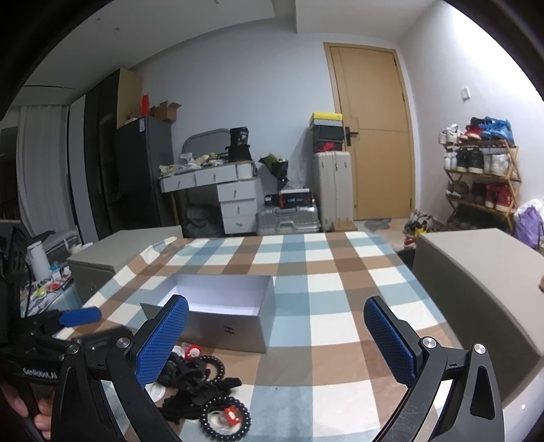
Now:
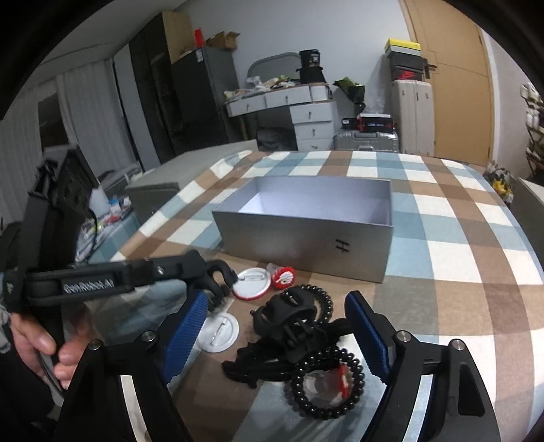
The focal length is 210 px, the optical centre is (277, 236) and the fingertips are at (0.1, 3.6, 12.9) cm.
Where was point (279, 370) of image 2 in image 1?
[194, 412]
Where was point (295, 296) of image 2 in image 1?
[195, 363]
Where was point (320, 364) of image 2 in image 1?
[217, 407]
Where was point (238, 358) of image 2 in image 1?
[164, 404]
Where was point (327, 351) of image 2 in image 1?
[219, 398]
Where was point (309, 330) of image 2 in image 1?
[201, 384]
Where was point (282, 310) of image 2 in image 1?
[183, 371]
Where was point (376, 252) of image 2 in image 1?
[255, 333]
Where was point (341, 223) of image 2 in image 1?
[225, 316]
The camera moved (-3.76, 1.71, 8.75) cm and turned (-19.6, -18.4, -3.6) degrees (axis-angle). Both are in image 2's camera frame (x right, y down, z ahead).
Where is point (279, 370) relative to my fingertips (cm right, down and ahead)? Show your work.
Same point in image 1: (194, 412)
Lens distortion: too large to triangulate
Estimated depth: about 12.6 cm
Right of the camera: about 0.2 cm
Down from the camera: about 9.5 cm
From the fingertips = (right, down, depth) - fingertips = (0.2, 9.5, 12.6) - (0.1, 3.6, 12.9) = (0.1, 5.9, -0.3) cm
Would closing now pinch that exact spot? no
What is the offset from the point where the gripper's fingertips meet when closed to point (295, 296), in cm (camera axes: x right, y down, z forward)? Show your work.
Same point in image 1: (195, 363)
Lens distortion: too large to triangulate
Estimated depth: about 14.2 cm
Right of the camera: about 1.3 cm
Down from the camera: about 4.2 cm
From the fingertips = (right, down, depth) - fingertips = (1.3, 4.2, 14.2) - (0.1, 3.6, 12.9) = (1.2, 0.6, 1.3) cm
Would closing now pinch that exact spot? maybe
